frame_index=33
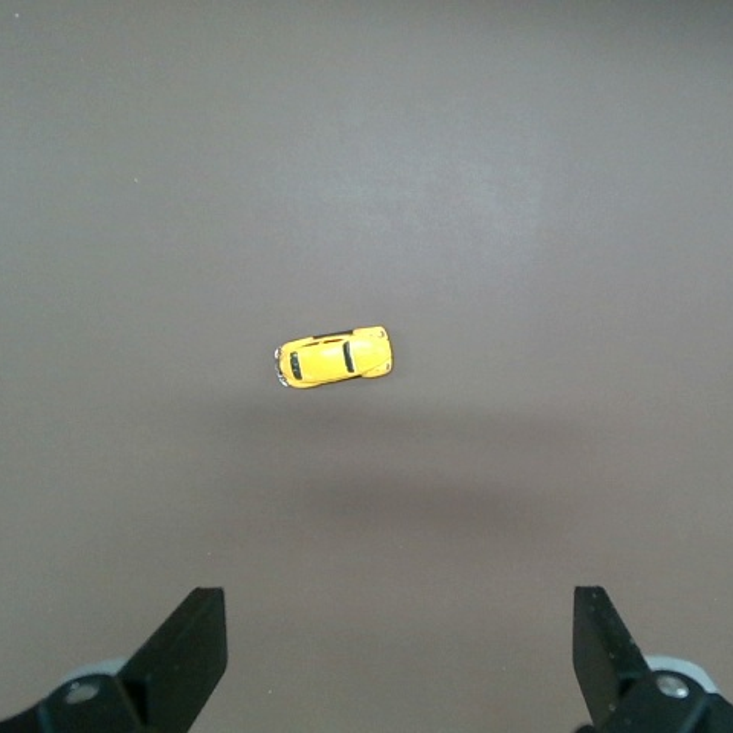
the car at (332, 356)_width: 0.04 meters
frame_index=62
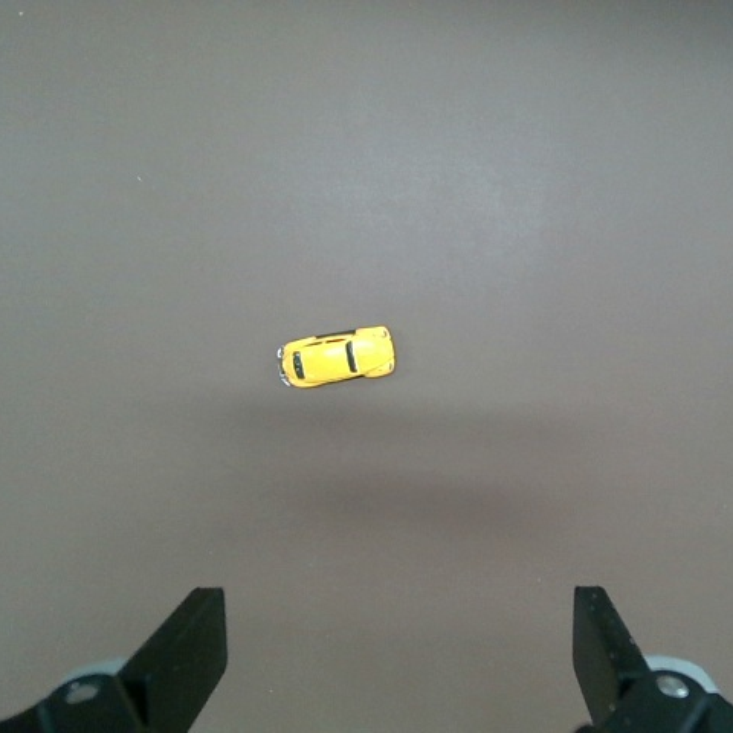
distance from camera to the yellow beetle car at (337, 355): 0.54 meters
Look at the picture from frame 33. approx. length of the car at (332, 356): 0.11 meters
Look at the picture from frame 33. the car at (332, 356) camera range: 0.54 meters
